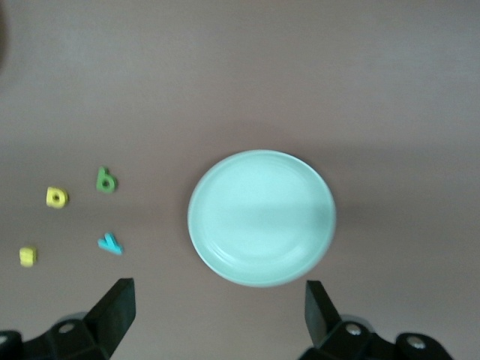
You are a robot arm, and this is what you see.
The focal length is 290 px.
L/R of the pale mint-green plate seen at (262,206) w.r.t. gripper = right
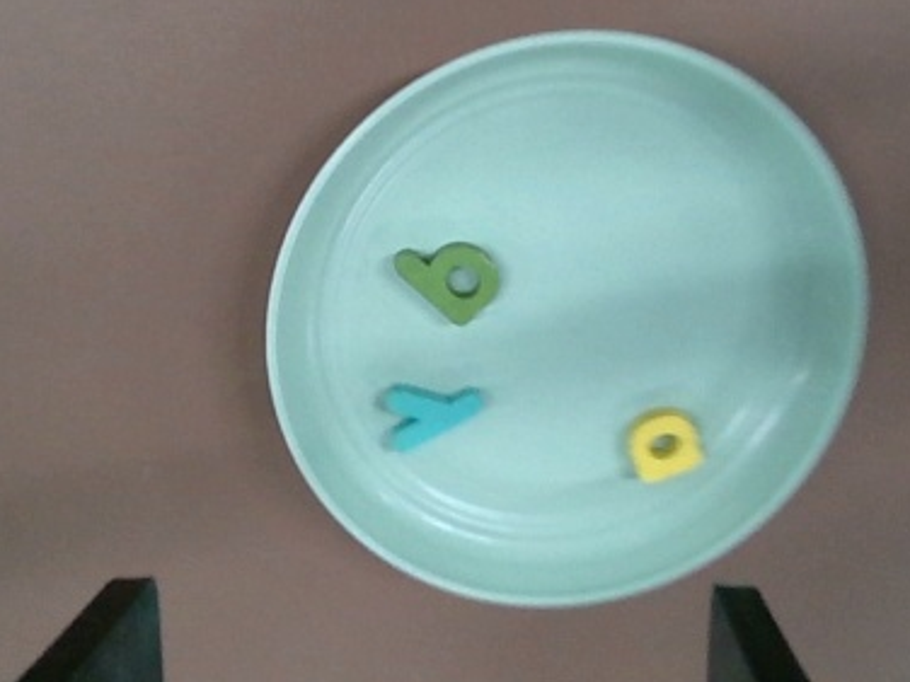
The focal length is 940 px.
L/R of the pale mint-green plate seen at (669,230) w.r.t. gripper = right
